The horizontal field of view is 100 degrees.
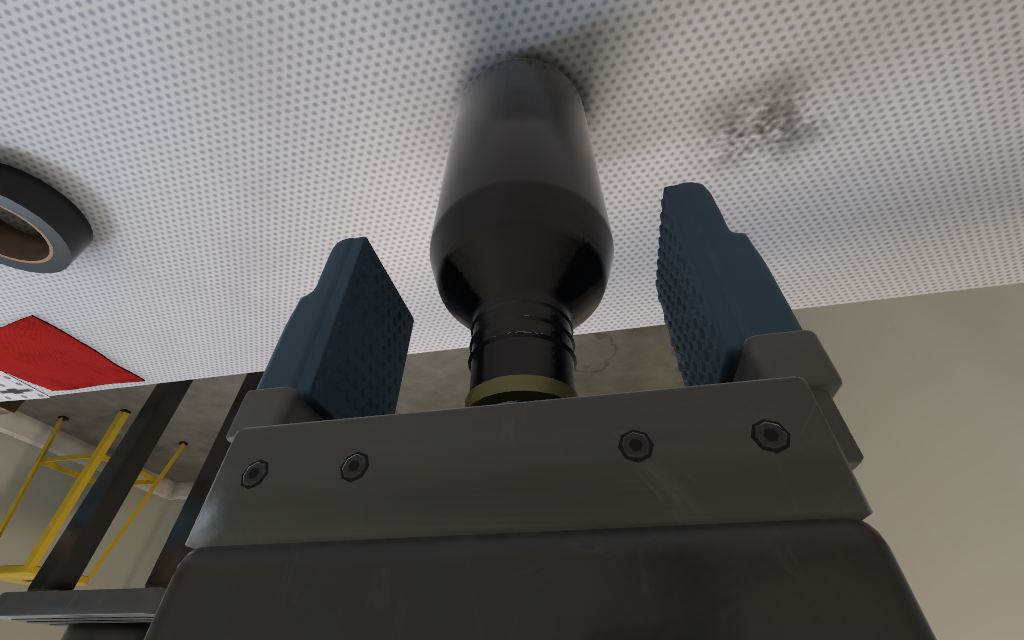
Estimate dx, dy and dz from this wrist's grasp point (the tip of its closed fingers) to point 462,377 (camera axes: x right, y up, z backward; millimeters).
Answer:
(-204, -251, -1619)

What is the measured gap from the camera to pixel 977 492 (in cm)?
72.0

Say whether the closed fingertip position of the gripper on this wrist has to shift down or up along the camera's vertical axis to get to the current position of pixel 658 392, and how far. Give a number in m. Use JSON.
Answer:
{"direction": "down", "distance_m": 0.028}

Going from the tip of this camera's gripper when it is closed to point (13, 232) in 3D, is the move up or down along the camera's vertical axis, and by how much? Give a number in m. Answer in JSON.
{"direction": "up", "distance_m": 0.030}

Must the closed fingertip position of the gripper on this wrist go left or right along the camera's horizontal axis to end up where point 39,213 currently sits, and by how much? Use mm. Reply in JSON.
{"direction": "left", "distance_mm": 231}

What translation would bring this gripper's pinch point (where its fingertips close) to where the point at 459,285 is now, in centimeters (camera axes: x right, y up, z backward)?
(-1.6, -0.8, 1.6)

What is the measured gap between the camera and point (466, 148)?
0.436 feet

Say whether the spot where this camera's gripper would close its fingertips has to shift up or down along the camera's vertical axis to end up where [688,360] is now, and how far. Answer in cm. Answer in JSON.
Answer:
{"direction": "down", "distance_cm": 2.7}

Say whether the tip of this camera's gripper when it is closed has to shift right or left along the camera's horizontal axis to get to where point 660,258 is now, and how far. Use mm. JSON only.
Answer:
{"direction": "right", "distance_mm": 41}

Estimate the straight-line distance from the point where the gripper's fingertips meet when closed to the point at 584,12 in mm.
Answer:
103

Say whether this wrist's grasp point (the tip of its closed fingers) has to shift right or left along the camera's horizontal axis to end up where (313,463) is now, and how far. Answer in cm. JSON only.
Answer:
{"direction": "left", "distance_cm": 3.4}

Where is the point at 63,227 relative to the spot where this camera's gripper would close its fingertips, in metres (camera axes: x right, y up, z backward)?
(-0.230, 0.030, -0.088)

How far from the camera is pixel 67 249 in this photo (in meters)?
0.223

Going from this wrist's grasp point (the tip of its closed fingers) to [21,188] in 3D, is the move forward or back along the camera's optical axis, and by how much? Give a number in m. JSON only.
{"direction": "forward", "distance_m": 0.075}

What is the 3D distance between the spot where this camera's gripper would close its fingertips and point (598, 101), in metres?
0.098

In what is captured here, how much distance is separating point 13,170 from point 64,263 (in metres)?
0.048

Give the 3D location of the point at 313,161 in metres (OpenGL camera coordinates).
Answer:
(-0.094, 0.075, -0.204)

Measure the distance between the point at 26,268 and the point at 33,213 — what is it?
0.050 m

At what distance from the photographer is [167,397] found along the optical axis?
1.833 ft
